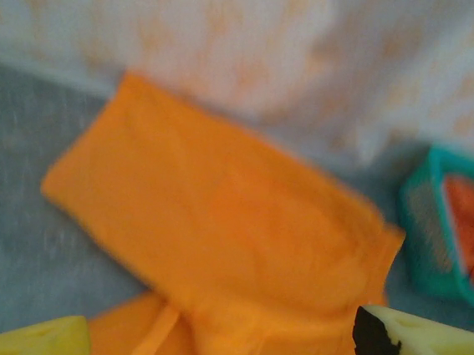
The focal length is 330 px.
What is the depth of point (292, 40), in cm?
41.2
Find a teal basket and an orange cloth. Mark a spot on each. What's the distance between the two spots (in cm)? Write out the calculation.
Teal basket: pixel (438, 271), depth: about 50.3 cm
Orange cloth: pixel (267, 254), depth: about 45.2 cm
Gap across the image: about 27.5 cm
Depth gap = 50.3 - 45.2 = 5.1 cm
Straight-line distance = sqrt(gap across the image^2 + depth gap^2) = sqrt(27.5^2 + 5.1^2) = 28.0 cm
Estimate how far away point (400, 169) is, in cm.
63.7
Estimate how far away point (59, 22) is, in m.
0.42
